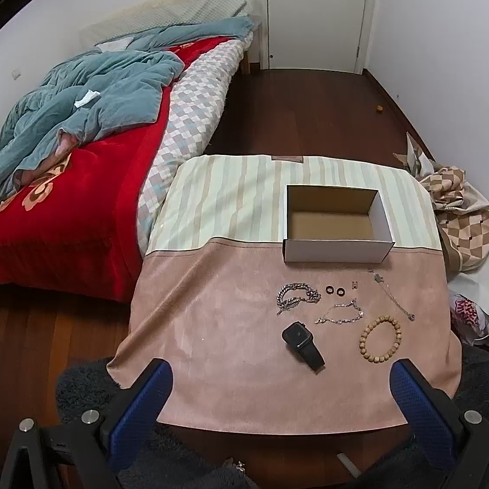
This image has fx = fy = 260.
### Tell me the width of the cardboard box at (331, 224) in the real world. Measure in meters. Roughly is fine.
0.19 meters

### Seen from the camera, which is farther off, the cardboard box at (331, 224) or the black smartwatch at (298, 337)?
the cardboard box

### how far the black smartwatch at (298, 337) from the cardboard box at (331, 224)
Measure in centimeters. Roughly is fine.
24 centimeters

